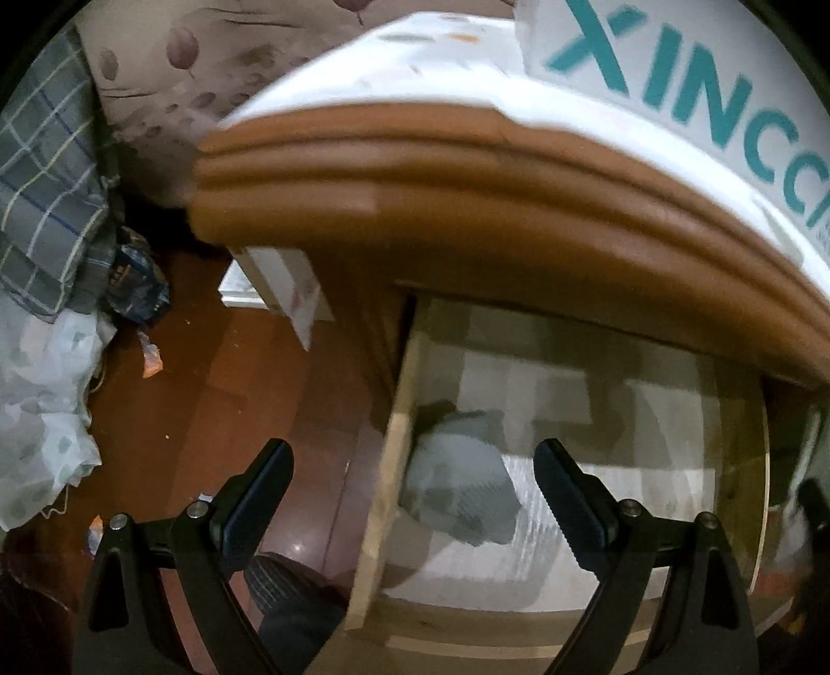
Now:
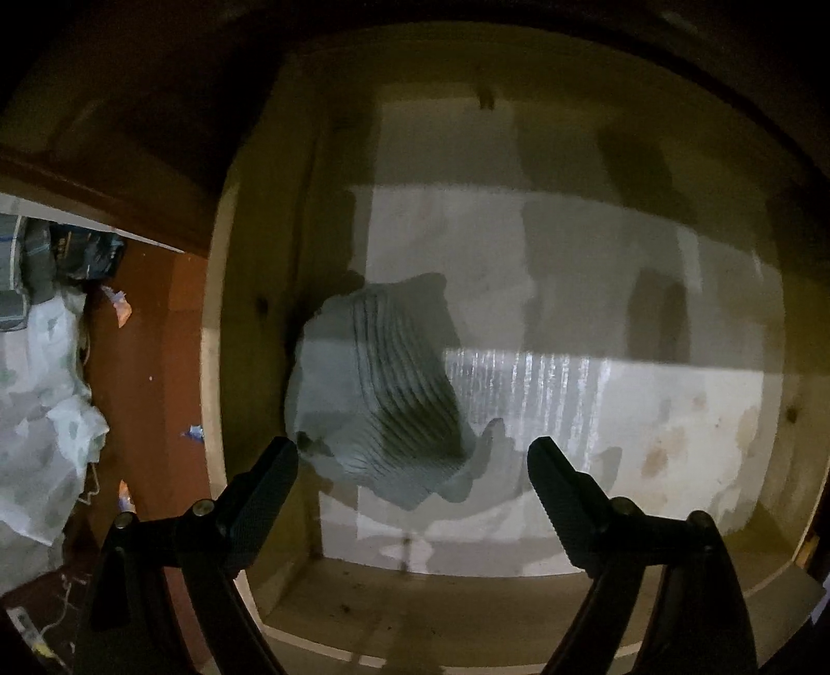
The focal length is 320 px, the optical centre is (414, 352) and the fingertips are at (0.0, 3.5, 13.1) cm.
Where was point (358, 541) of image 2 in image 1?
[425, 581]
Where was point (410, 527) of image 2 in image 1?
[465, 570]
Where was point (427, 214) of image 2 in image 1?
[496, 375]
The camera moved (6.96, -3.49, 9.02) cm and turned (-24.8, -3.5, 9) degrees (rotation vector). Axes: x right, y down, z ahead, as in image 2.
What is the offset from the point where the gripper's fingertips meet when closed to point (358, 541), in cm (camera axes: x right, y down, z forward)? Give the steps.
Match in image 1: (425, 581)
Lens distortion: too large to triangulate
Estimated depth ≈ 15.1 cm
Right of the camera ≈ -3.0 cm
Down from the camera ≈ 10.3 cm
Offset = (right, down, depth) - fingertips = (-3.0, 10.3, 15.1) - (0.0, 3.5, 13.1) = (-3.0, 6.8, 2.0) cm
Between the fingers? no
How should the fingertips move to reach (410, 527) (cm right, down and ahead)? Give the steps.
Match in image 1: (465, 570)
Lens distortion: too large to triangulate
Estimated depth ≈ 14.7 cm
Right of the camera ≈ -0.2 cm
Down from the camera ≈ 8.9 cm
Offset = (right, down, depth) - fingertips = (-0.2, 8.9, 14.7) - (0.0, 3.5, 13.1) = (-0.2, 5.4, 1.6) cm
Between the fingers? no
